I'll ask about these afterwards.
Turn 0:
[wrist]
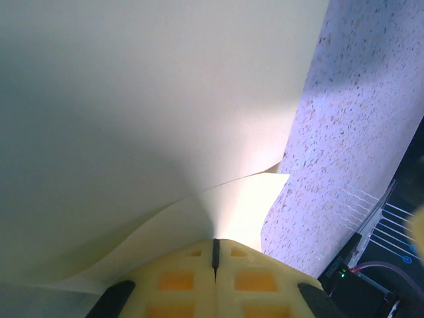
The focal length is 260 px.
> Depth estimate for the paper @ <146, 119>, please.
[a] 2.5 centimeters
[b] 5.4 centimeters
[b]
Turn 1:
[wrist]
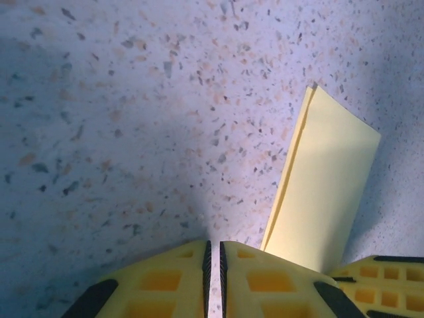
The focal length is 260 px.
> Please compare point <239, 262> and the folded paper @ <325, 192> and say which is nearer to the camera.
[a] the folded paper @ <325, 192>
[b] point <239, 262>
[b]
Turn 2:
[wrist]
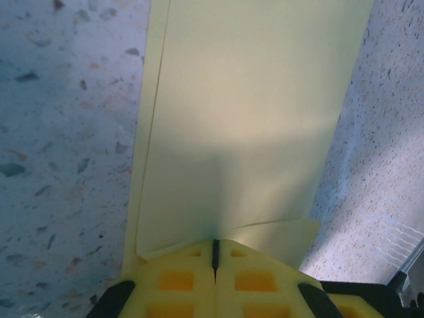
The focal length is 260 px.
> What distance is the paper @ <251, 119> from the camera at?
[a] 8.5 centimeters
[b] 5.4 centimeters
[a]
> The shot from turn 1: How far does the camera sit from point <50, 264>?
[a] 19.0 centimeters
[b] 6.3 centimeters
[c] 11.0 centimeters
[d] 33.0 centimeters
[b]
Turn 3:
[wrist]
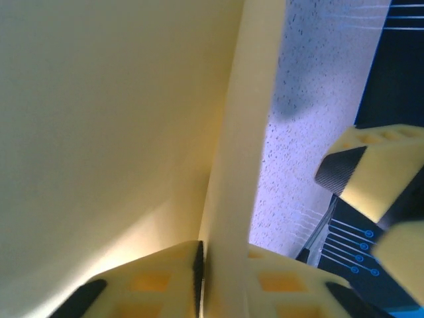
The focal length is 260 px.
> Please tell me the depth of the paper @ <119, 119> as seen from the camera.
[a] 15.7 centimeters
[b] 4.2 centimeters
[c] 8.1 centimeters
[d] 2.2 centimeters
[c]
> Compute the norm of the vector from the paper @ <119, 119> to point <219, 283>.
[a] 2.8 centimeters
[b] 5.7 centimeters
[b]
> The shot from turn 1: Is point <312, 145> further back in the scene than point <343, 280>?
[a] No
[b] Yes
[a]
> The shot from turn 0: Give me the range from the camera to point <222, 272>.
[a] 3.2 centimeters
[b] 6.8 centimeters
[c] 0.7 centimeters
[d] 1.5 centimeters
[b]
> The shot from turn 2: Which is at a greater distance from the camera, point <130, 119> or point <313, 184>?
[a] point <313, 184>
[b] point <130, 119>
[a]
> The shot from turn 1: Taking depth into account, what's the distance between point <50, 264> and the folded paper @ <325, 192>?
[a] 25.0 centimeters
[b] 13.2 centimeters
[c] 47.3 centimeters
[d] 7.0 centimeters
[b]
